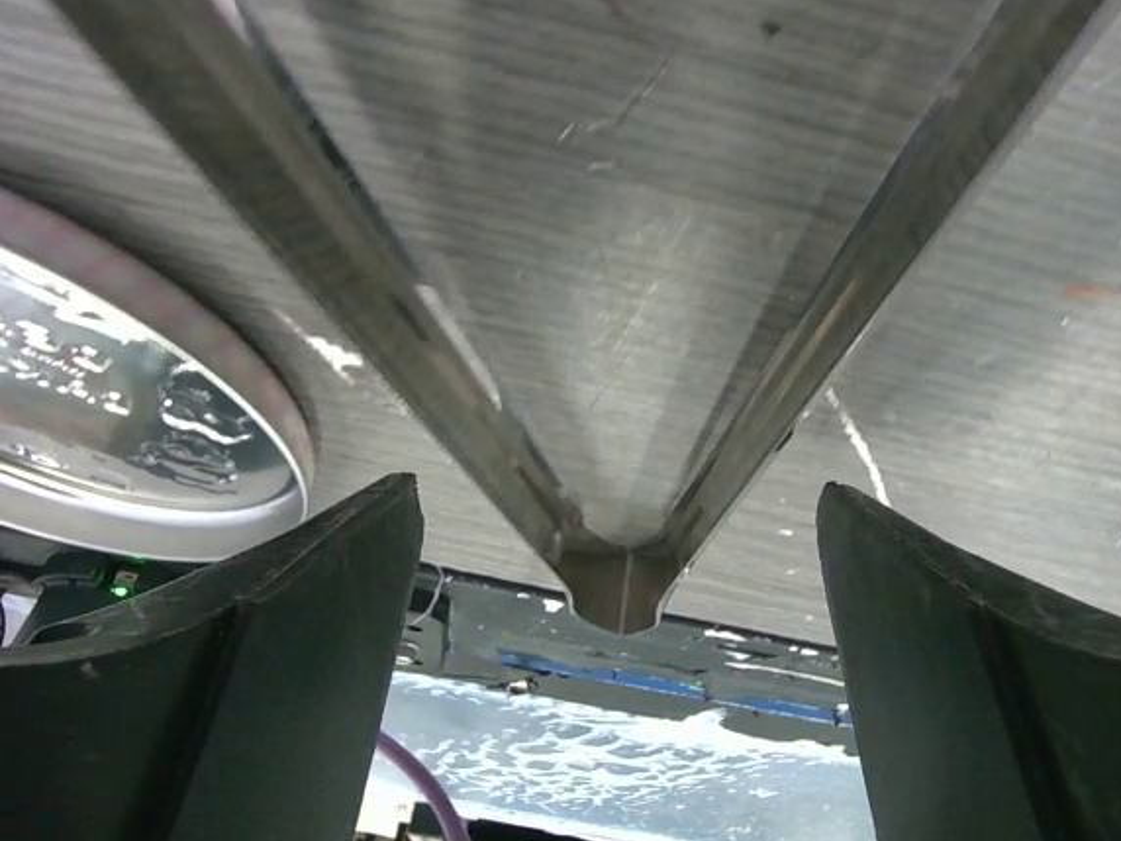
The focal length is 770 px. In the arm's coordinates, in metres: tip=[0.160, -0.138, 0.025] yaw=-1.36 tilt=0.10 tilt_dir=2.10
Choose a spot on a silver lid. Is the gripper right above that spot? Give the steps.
Silver lid: at (153, 442)
Where the gripper would land: (626, 419)
Error right in the picture ≈ -0.119 m
Error up in the picture ≈ -0.030 m
Picture right, in the arm's axes = (cos(yaw), sin(yaw)) = (cos(-1.36), sin(-1.36)) = (0.209, -0.978)
Picture up, in the arm's axes = (-sin(yaw), cos(yaw)) = (0.978, 0.209)
Move = error right × picture right + error up × picture up = -0.119 × (0.209, -0.978) + (-0.030) × (0.978, 0.209) = (-0.054, 0.110) m
Goal = tip + move = (0.160, -0.138) + (-0.054, 0.110) = (0.106, -0.028) m
Distance to move = √((-0.054)² + 0.110²) = 0.123 m
Lined up (within 0.02 m)? 0.123 ≥ 0.02, so no
